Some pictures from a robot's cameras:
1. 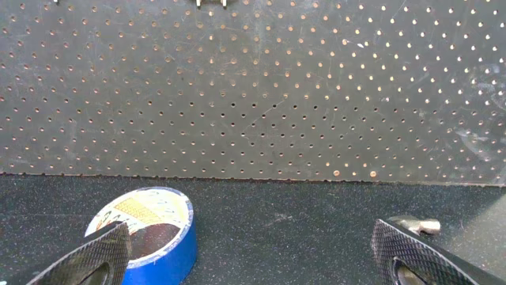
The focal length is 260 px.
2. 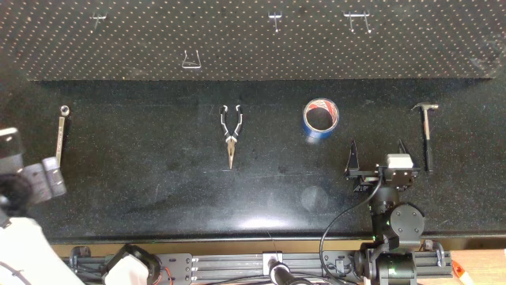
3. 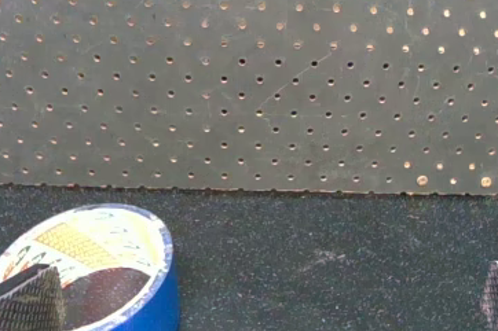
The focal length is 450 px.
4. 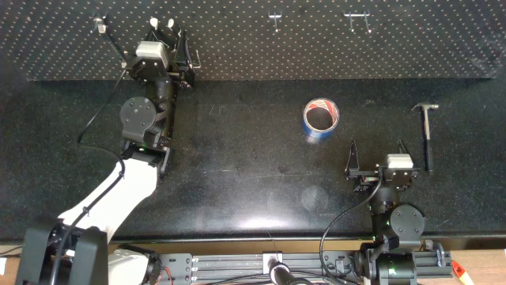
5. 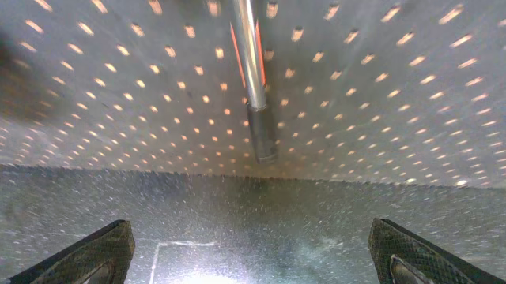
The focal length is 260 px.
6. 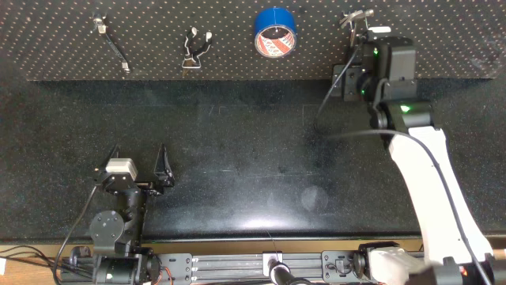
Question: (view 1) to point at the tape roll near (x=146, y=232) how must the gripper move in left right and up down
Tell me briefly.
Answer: The offset is 115 mm left and 140 mm down.

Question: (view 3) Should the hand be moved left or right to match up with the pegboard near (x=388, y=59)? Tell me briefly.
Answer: Pretty sure it's right.

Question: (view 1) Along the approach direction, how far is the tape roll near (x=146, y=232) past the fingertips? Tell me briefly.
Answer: Around 123 mm forward.

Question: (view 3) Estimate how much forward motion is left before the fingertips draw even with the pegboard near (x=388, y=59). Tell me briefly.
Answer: About 232 mm.

